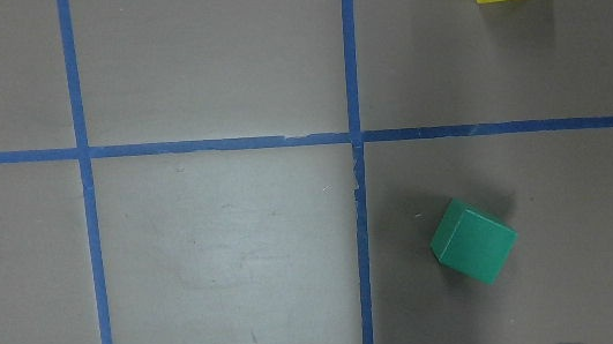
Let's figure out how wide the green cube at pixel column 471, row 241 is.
Somewhere near 0.063 meters.
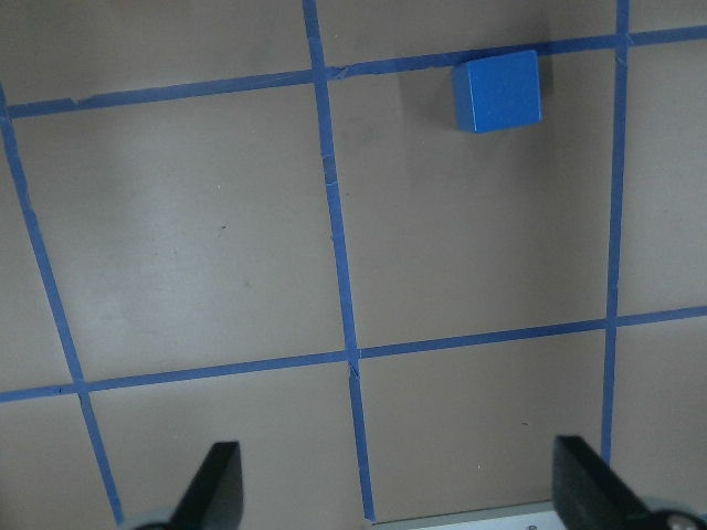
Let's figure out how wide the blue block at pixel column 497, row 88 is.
Somewhere near 0.061 meters.
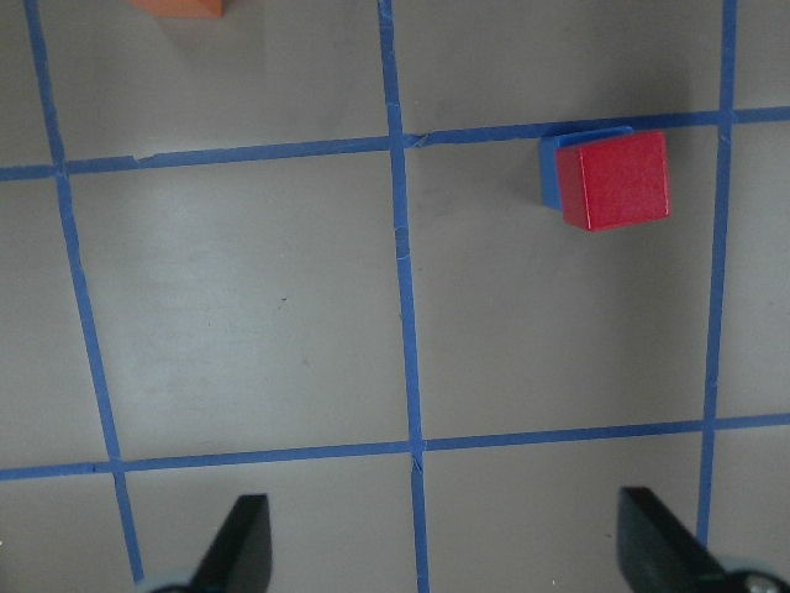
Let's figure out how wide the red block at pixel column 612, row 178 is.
Somewhere near 0.064 meters.
